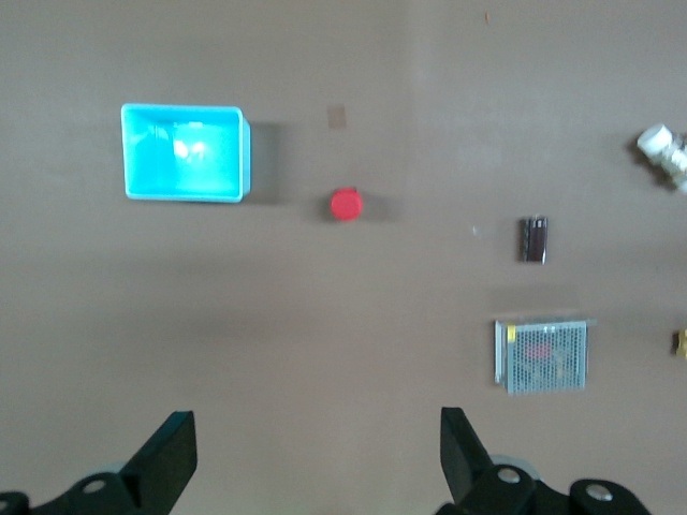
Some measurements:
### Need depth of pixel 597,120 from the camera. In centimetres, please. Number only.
55

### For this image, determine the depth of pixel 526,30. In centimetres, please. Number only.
54

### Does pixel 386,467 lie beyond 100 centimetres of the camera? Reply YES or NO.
NO.

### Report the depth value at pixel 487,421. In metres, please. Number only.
0.63

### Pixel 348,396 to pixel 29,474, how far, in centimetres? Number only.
52

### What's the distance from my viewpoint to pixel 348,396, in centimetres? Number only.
62

